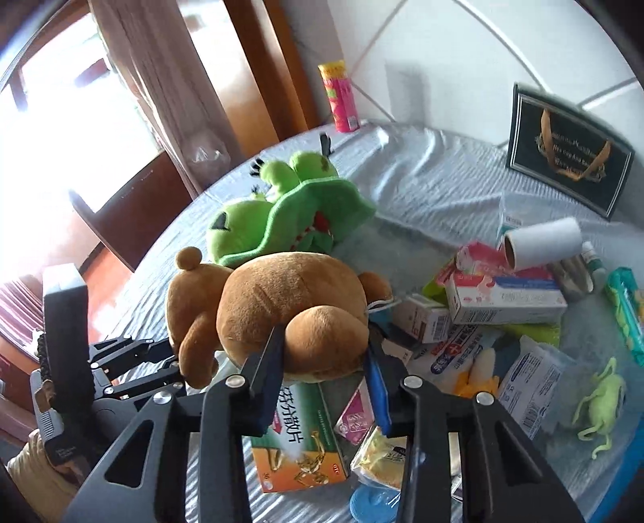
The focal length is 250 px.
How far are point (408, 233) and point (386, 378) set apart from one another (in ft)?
0.922

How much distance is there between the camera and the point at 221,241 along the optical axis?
0.227 metres

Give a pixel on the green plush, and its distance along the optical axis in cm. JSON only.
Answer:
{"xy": [282, 217], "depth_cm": 21.2}

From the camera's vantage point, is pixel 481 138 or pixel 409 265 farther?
pixel 481 138

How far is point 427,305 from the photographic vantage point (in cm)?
20.4

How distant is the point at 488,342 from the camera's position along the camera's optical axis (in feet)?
0.631

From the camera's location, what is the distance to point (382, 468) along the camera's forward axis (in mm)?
152

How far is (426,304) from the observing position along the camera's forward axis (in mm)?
206

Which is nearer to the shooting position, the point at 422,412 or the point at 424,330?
the point at 422,412

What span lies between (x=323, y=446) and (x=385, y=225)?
0.293 m

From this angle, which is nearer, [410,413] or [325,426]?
[410,413]

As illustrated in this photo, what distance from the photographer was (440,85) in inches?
16.45

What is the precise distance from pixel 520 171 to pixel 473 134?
7.12 inches

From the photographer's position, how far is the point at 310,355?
10.0 cm

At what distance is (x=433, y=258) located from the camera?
0.960ft

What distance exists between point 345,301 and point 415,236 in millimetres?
231

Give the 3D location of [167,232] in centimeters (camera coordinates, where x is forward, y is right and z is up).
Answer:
(52.6, -38.4, 9.9)

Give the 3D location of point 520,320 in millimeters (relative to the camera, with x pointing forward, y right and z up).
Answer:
(169, 180, -43)
